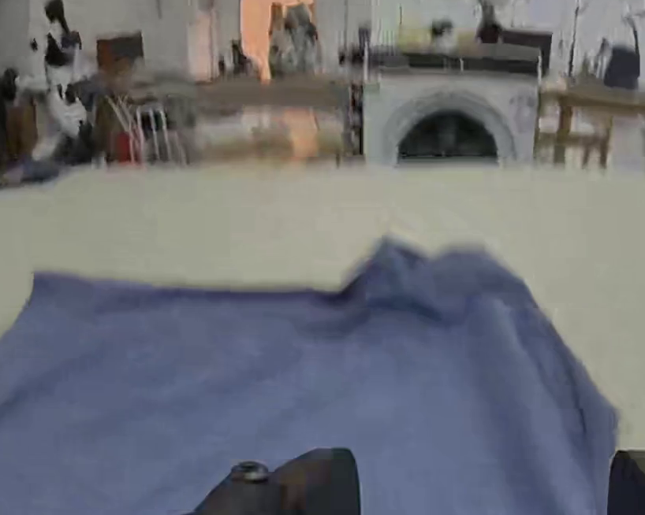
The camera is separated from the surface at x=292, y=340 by 459 mm.
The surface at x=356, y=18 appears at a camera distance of 5830 mm.
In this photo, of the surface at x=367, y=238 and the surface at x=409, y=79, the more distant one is the surface at x=409, y=79.
